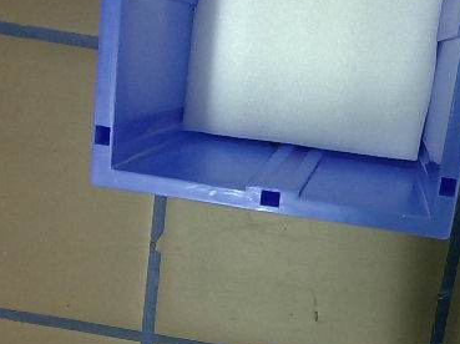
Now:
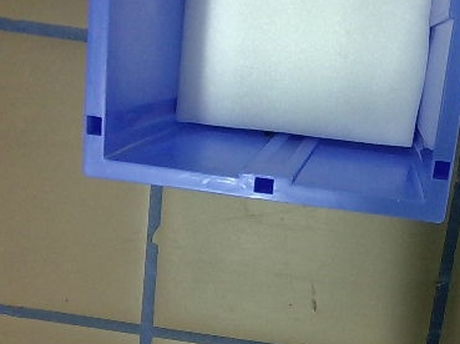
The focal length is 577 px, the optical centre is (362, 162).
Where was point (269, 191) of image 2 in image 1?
[276, 204]
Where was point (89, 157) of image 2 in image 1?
[96, 167]
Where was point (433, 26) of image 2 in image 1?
[440, 41]
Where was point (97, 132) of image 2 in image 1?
[105, 142]
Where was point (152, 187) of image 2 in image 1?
[157, 196]
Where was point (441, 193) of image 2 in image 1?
[447, 210]
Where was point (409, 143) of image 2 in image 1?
[414, 157]
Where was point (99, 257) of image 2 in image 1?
[101, 263]
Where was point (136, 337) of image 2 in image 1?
out of view
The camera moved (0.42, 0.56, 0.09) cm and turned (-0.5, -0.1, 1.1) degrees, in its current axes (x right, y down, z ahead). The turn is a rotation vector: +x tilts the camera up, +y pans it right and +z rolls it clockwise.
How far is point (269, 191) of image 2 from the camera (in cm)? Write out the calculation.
Same point in image 1: (276, 204)
Lens distortion: small
Corrected for the turn = (276, 204) rotated by (0.5, 0.1, -1.1) degrees = (278, 201)
Disparity in y = 201 - 191 = 10 px
Pixels from centre = 201 - 162 = 39 px
Depth = (focal length · move down - pixels from centre · move ahead) / disparity = (577 · 0.56 - 39 · 0.09) / 10 = (323.12 - 3.51) / 10 = 319.61 / 10 = 32.0 cm
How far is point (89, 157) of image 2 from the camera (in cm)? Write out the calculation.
Same point in image 1: (96, 167)
Lens distortion: small
Corrected for the turn = (96, 167) rotated by (0.5, 0.1, -1.1) degrees = (97, 167)
Disparity in y = 167 - 157 = 10 px
Pixels from centre = 167 - 162 = 5 px
Depth = (focal length · move down - pixels from centre · move ahead) / disparity = (577 · 0.56 - 5 · 0.09) / 10 = (323.12 - 0.45) / 10 = 322.67 / 10 = 32.3 cm
